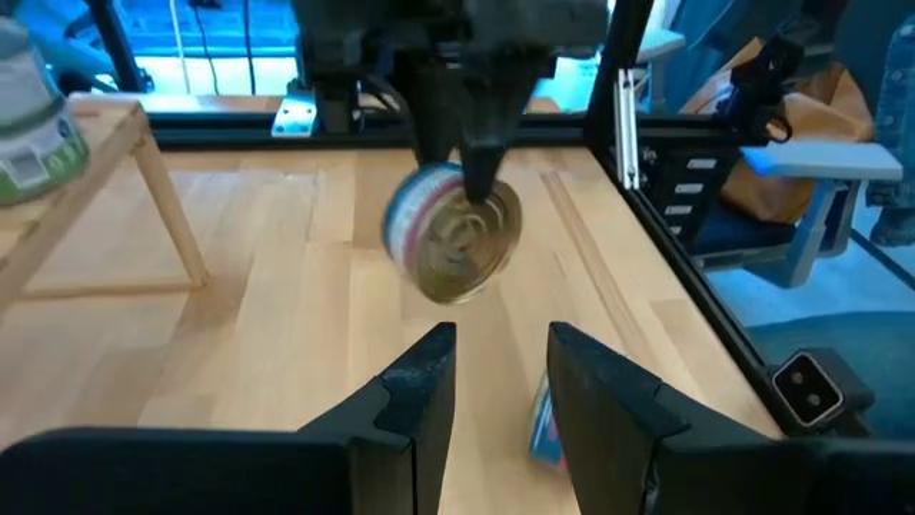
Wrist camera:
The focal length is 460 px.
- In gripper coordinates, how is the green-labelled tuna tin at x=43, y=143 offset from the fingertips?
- I'd say 8.4 inches left, 1.3 inches up and 5.2 inches forward.
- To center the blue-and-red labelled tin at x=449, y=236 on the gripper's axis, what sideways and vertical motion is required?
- To center the blue-and-red labelled tin at x=449, y=236 on the tool axis, the gripper moves 0.7 inches left and 0.8 inches down.
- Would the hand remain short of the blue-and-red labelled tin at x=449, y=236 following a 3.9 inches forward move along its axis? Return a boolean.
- True
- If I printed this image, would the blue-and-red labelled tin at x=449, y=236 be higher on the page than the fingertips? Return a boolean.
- True.
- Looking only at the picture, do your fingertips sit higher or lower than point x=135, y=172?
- In the picture, the fingertips appear lower than point x=135, y=172.
